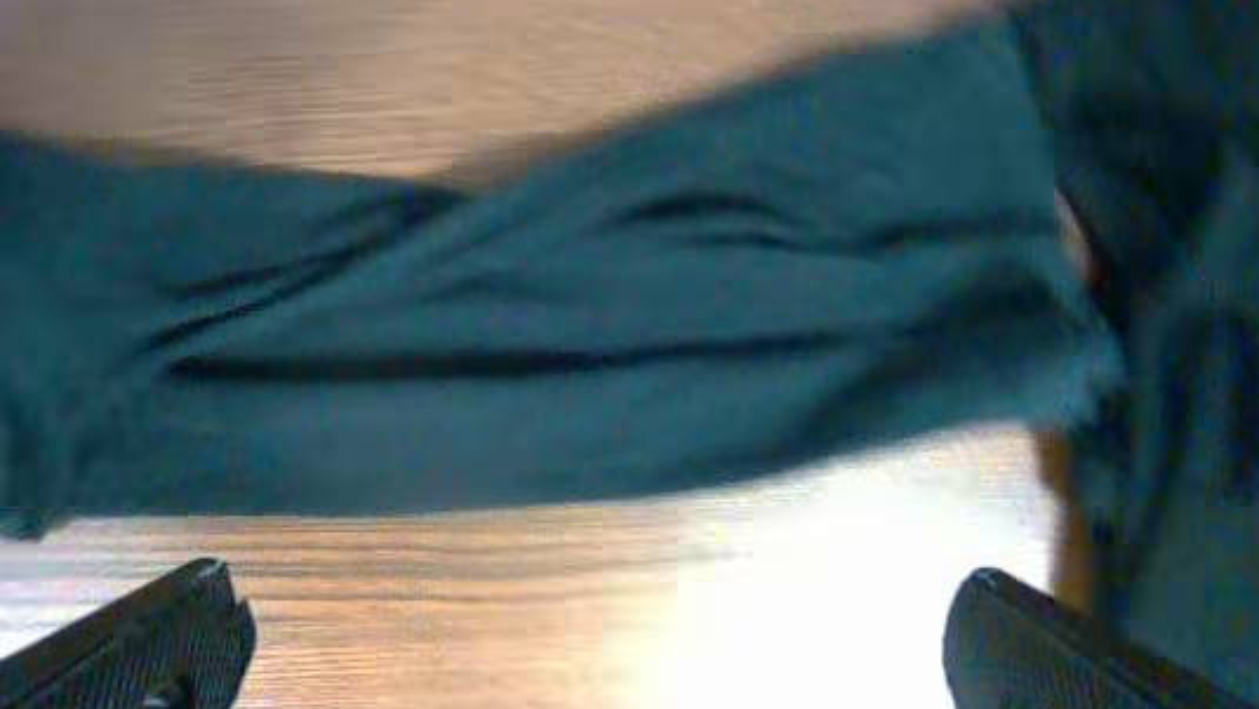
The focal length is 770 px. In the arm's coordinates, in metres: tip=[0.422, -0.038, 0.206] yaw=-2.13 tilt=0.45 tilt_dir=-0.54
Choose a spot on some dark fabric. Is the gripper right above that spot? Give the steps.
Dark fabric: at (1191, 45)
Where the gripper would land: (601, 425)
Offset right in the picture: about 0.216 m
Offset up in the picture: about 0.143 m
Picture right, in the arm's axes = (cos(yaw), sin(yaw)) = (cos(-2.13), sin(-2.13)) = (-0.531, -0.848)
Picture up, in the arm's axes = (-sin(yaw), cos(yaw)) = (0.848, -0.531)
Move = offset right * picture right + offset up * picture up = 0.216 * (-0.531, -0.848) + 0.143 * (0.848, -0.531) = (0.007, -0.259) m
Target = tip + move = (0.422, -0.038) + (0.007, -0.259) = (0.429, -0.297) m
Length of the move = sqrt(0.007^2 + (-0.259)^2) = 0.259 m
Lined up (within 0.02 m)? 0.259 >= 0.02, so no
